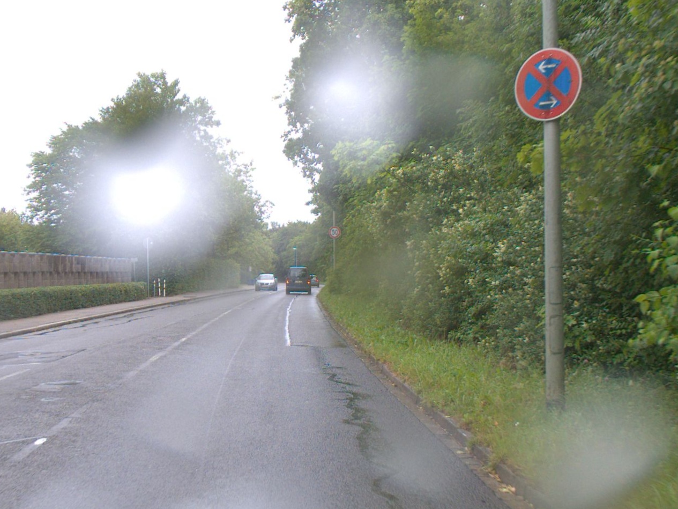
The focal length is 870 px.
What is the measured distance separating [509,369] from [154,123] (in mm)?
46251

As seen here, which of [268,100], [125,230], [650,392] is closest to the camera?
[650,392]

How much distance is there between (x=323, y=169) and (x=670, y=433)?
104ft

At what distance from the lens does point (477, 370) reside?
10233 millimetres

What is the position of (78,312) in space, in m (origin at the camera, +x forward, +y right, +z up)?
(29.95, -9.18, -1.95)

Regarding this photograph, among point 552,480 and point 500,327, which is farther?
point 500,327

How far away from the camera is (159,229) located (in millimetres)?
55384

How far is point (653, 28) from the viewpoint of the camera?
24.7ft

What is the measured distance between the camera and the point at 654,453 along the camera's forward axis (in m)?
5.75

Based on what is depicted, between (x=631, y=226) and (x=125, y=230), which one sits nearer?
(x=631, y=226)

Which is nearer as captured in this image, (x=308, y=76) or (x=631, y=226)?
(x=631, y=226)

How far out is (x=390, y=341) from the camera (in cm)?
1466

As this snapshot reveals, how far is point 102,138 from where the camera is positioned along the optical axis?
5724 centimetres

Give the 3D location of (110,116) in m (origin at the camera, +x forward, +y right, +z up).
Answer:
(62.60, -16.77, 9.62)

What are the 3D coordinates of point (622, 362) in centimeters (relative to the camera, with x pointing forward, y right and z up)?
(919, 293, -106)

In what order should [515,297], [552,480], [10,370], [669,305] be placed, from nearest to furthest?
[552,480]
[669,305]
[515,297]
[10,370]

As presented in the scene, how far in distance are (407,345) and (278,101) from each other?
88.0ft

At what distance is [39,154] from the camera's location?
193ft

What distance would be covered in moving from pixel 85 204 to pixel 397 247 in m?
41.8

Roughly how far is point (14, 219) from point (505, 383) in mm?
65533

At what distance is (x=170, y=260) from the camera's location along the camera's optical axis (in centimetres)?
5496

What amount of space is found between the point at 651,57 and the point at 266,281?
70.4 metres

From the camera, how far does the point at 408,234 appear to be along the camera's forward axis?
17994 millimetres
